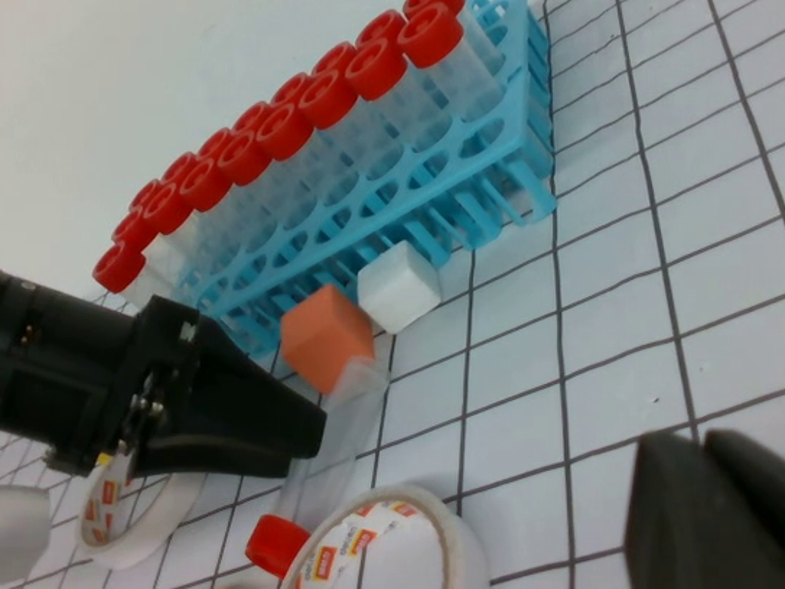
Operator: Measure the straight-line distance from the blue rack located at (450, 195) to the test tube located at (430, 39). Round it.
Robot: 0.07 meters
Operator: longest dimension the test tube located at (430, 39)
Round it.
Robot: 0.06 meters
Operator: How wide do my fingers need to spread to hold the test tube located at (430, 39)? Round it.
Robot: 0.02 meters
